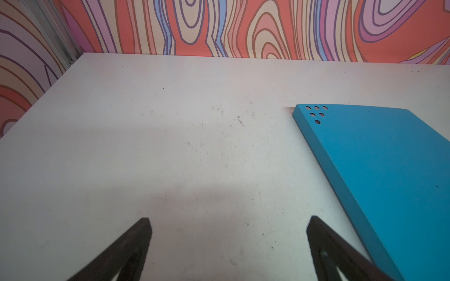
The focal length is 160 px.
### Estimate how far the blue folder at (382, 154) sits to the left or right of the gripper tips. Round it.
8 inches right

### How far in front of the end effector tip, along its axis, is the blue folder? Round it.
4 inches

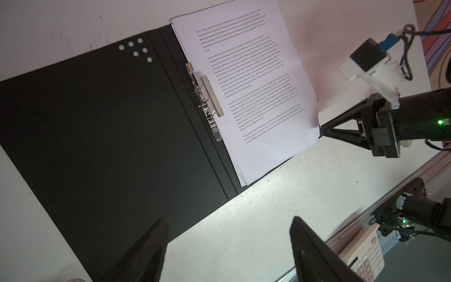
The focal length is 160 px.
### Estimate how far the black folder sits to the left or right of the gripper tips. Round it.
7 inches left

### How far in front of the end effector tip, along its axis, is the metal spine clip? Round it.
8 inches

